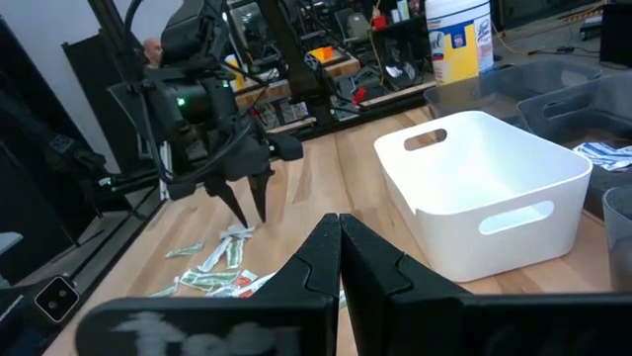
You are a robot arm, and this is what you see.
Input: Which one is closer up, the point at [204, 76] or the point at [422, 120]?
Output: the point at [204, 76]
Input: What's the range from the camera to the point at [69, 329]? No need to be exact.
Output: around 380mm
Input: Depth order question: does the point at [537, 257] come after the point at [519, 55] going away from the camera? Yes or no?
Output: no
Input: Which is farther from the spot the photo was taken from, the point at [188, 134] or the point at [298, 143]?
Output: the point at [298, 143]
